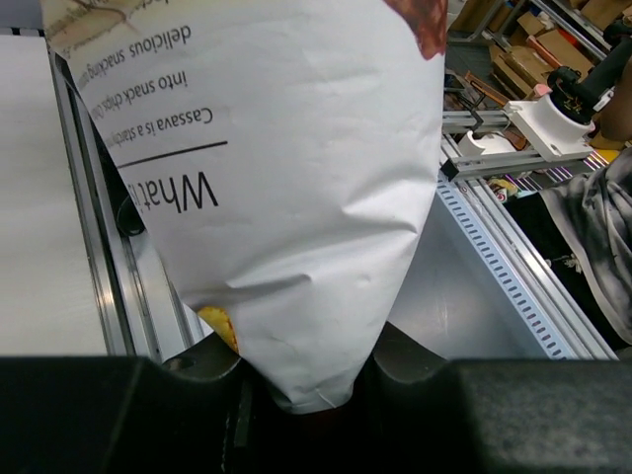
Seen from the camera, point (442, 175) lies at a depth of 652 mm.
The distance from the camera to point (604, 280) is 777 mm.
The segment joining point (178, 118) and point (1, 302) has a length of 367 mm.
